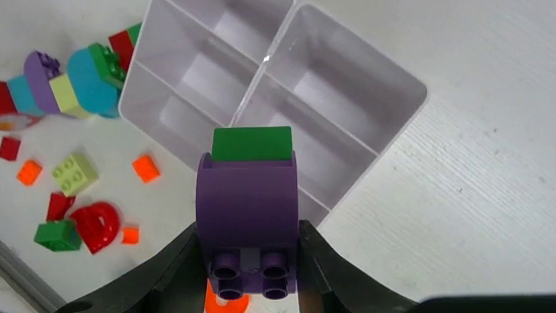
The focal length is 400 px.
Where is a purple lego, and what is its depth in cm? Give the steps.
Location: (248, 199)
Endpoints: (197, 226), (297, 226)
Apparent size = 297 - 197 = 100 px
Physical size ~ 3.2 cm
Depth = focal length * physical size / apparent size = 400 * 3.2 / 100 = 12.8 cm
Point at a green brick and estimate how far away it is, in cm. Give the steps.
Location: (234, 143)
Endpoints: (213, 145), (291, 143)
Apparent size = sqrt((291 - 213)**2 + (145 - 143)**2) = 78 px
Physical size ~ 3.1 cm
Depth = focal length * physical size / apparent size = 400 * 3.1 / 78 = 15.9 cm
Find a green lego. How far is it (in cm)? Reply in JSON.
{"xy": [58, 236], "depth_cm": 39.5}
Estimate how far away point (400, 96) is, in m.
0.28
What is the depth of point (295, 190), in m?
0.12
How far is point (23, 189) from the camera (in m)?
0.44
